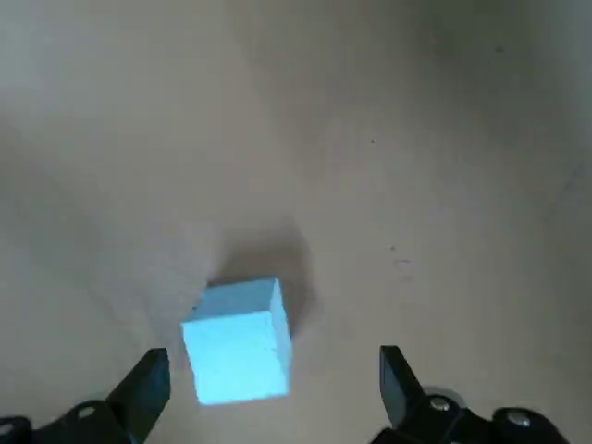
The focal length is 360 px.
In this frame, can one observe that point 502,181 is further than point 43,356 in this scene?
No

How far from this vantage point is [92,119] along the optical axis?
258 millimetres

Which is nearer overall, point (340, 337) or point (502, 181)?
point (502, 181)

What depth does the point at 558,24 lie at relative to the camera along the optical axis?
240 millimetres

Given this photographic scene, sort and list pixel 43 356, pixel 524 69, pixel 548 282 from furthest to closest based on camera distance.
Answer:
pixel 43 356
pixel 548 282
pixel 524 69

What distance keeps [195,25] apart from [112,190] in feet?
0.44

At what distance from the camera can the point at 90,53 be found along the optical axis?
24.9 cm

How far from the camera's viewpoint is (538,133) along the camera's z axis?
0.834 feet

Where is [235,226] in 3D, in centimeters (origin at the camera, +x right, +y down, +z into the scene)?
(-4.7, 0.2, 27.1)

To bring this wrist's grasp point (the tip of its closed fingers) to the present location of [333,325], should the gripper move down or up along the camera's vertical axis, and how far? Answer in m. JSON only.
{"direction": "down", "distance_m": 0.026}

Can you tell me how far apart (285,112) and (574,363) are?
304 millimetres

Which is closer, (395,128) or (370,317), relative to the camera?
(395,128)

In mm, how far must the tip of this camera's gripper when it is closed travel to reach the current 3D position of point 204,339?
91

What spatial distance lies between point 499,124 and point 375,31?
11.0 cm

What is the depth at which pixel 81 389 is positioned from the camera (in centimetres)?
30.1

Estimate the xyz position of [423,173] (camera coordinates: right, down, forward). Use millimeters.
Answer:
(92, -37, 261)

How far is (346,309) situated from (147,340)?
0.16 metres

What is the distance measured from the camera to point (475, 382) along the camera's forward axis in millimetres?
293

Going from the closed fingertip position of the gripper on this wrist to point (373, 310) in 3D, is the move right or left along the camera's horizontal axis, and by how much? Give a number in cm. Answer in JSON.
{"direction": "right", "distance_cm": 6.8}

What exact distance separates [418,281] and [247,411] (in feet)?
0.59

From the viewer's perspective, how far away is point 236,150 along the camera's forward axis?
0.26 metres

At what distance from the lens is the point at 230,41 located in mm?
246

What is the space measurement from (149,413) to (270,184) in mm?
173

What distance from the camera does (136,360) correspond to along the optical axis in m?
0.29

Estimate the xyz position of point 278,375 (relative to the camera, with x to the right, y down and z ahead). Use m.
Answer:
(-0.012, 0.098, 0.230)

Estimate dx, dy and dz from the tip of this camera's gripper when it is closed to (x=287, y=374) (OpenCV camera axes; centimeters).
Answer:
(0.2, 4.7, 8.5)

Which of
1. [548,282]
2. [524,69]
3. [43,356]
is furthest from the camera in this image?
[43,356]
